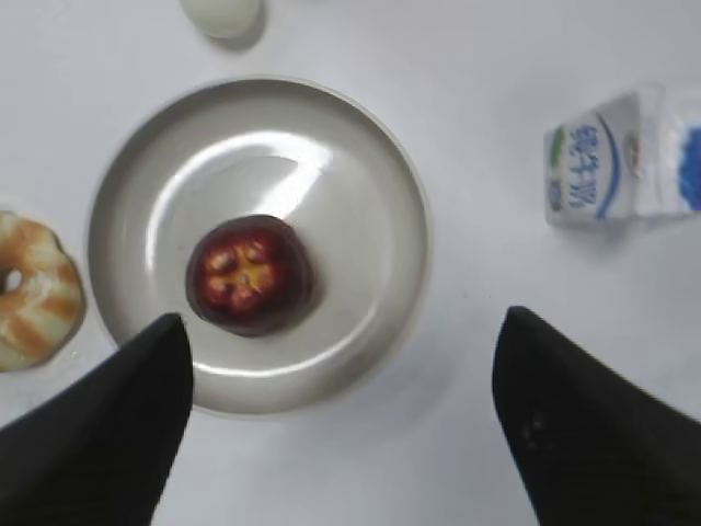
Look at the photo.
What depth does the camera see the plate at [378, 163] at? Use a full sentence. Not visible? Then just say "skip".

The range from the camera to the plate at [378, 163] is 32.7 centimeters.

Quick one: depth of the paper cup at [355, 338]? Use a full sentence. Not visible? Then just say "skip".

skip

In three-dimensional space, how far apart are the spot at pixel [305, 44] and the spot at pixel [406, 423]? Use a full sentence.

The real-world distance between the spot at pixel [305, 44] and the spot at pixel [406, 423] is approximately 24.5 centimeters.

